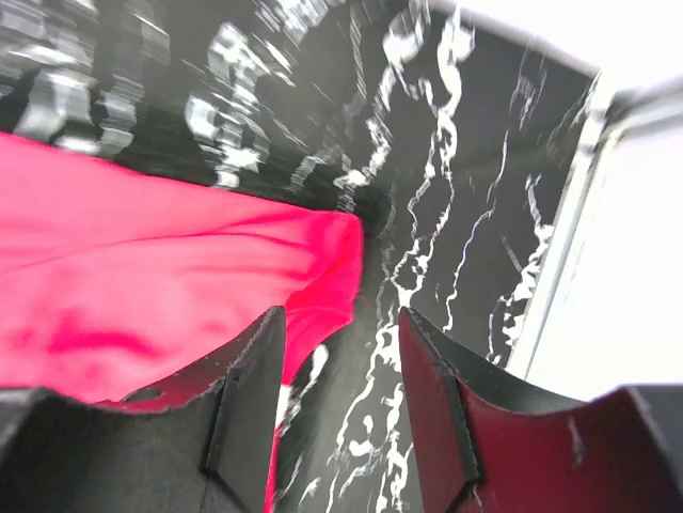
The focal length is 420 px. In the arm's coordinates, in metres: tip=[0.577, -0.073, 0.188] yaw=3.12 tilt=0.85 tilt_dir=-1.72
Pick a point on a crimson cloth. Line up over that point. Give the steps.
Crimson cloth: at (131, 271)
Where the gripper would land: (312, 282)
Offset right in the image ~ -0.125 m
Offset up in the image ~ 0.009 m
Image right, in the arm's axes = (cos(yaw), sin(yaw)) = (cos(3.12), sin(3.12)) = (-1.000, 0.022)
Image up, in the arm's axes = (-sin(yaw), cos(yaw)) = (-0.022, -1.000)
Move = offset right * image right + offset up * image up = -0.125 * (-1.000, 0.022) + 0.009 * (-0.022, -1.000) = (0.125, -0.012) m
Target = tip + move = (0.577, -0.073) + (0.125, -0.012) = (0.702, -0.085) m
Length of the move = sqrt(0.125**2 + (-0.012)**2) = 0.126 m
Lined up already (within 0.02 m)? 0.126 >= 0.02, so no
